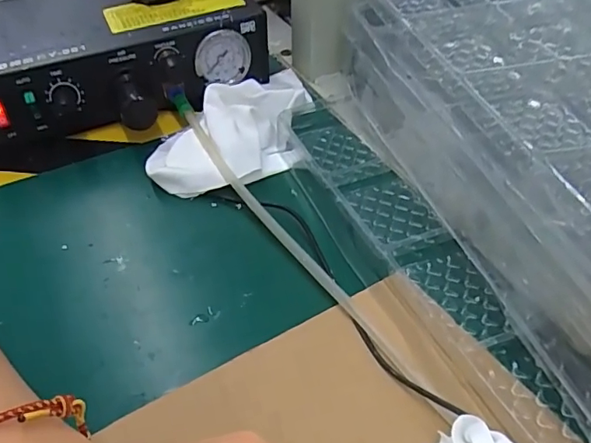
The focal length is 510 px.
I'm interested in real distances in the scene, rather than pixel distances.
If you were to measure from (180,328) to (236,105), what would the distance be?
17.3 centimetres

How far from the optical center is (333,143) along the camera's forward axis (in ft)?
1.238

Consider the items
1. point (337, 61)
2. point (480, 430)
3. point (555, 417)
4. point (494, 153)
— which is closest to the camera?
point (480, 430)

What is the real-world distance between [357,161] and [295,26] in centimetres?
15.4

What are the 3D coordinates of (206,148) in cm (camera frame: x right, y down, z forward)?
(-6.3, -5.0, 35.7)

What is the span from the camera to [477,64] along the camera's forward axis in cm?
31.5

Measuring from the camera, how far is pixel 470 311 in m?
0.272

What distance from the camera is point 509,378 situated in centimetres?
24.2

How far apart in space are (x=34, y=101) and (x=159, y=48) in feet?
0.324

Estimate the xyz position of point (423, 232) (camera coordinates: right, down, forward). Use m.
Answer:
(0.075, 0.008, 0.312)

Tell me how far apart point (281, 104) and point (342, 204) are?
10.1cm

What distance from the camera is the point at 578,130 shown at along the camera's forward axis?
275mm

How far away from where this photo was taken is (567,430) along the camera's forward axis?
0.735 feet

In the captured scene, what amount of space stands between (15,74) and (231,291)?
225mm

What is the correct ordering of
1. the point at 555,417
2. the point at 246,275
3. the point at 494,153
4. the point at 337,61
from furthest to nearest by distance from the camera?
the point at 337,61, the point at 246,275, the point at 494,153, the point at 555,417

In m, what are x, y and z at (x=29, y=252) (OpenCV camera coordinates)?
(-0.170, 0.019, 0.309)

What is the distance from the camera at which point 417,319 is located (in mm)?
264

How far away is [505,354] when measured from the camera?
25.1 centimetres

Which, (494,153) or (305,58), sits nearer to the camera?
(494,153)

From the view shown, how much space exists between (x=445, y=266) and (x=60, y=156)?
0.971 feet

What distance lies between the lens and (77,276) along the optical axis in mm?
295

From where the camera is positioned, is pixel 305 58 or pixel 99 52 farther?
pixel 305 58

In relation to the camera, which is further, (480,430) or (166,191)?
(166,191)
